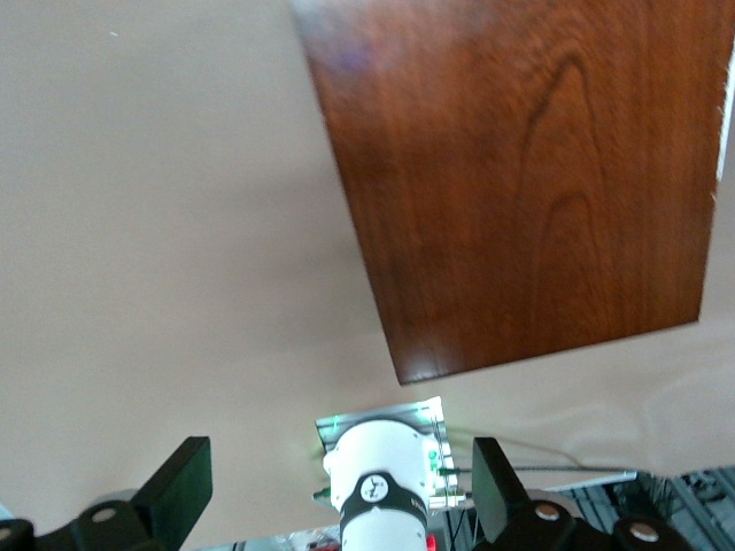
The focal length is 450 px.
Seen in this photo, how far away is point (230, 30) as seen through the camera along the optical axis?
43.6 centimetres

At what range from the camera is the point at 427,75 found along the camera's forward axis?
0.271 m

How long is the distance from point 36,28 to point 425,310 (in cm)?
46.2

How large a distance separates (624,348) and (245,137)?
0.585 meters

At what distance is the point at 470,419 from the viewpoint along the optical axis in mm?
695

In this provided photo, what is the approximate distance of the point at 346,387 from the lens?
654 mm

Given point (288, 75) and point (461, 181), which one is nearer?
point (461, 181)

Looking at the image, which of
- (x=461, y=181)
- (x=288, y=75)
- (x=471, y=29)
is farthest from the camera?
(x=288, y=75)

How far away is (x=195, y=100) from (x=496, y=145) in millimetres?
334

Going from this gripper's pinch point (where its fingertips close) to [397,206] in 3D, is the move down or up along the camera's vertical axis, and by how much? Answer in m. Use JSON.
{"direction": "up", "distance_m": 0.114}

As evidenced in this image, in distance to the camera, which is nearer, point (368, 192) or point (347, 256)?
point (368, 192)

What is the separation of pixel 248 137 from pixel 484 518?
0.452 meters

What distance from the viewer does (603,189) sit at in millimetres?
309

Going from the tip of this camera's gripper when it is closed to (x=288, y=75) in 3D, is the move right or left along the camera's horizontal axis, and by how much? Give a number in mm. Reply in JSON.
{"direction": "left", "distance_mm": 75}

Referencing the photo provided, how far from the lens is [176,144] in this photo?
485mm

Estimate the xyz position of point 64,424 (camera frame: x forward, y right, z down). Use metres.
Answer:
(0.672, -0.467, 0.219)

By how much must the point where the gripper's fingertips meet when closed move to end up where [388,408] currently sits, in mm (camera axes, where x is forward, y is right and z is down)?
(512, 37, 132)

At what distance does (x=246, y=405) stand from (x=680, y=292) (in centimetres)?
56.5

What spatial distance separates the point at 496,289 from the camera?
1.130 ft

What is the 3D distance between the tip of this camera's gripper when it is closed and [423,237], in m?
0.189

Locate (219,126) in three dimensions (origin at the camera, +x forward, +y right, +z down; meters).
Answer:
(0.478, -0.163, -0.166)

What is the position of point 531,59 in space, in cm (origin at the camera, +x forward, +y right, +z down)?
(26.8, 9.7, -13.5)

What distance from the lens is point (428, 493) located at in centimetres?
64.4

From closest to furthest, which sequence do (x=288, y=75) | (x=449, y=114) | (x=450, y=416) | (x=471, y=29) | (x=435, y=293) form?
(x=471, y=29), (x=449, y=114), (x=435, y=293), (x=288, y=75), (x=450, y=416)

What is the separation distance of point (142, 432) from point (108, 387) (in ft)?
0.315

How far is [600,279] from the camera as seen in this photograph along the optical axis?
344mm
